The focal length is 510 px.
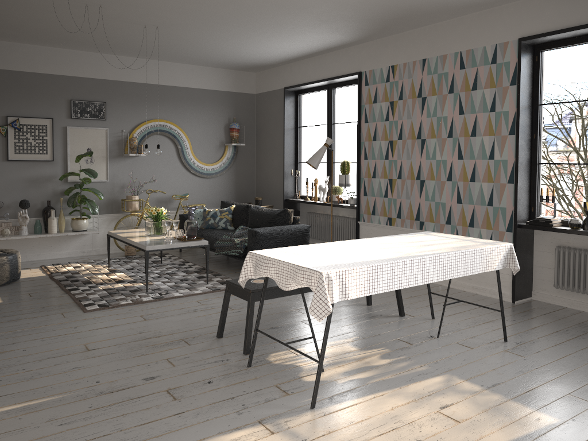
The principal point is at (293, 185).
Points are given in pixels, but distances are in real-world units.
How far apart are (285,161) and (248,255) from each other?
5005 millimetres

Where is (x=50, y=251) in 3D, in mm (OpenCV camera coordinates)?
(-3478, 936, 7265)

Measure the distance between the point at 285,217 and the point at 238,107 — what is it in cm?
303

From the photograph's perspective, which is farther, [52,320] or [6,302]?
[6,302]

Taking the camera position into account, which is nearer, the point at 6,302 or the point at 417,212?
the point at 6,302

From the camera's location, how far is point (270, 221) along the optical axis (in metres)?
6.69

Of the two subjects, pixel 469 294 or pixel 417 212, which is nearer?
pixel 469 294

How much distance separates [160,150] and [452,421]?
4473 millimetres

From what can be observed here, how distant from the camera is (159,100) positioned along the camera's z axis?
8.10m

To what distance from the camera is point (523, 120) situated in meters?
5.04

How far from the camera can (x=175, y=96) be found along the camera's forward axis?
825 centimetres

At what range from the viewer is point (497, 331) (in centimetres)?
421

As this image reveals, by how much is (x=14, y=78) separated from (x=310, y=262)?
5798mm

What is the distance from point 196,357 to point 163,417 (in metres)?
0.86

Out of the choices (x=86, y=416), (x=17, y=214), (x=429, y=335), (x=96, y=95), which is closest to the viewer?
(x=86, y=416)

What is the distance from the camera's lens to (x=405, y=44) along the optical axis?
622cm

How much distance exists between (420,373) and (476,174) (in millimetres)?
2723

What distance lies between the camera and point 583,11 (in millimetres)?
4517

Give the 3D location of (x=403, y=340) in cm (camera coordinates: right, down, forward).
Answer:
(87, 122, 400)

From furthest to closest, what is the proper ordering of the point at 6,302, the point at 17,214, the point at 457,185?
the point at 17,214 > the point at 457,185 > the point at 6,302

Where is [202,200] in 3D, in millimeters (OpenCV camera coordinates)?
(-1550, 243, 8600)

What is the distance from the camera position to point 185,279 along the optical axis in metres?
5.95

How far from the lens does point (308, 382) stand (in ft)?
10.6
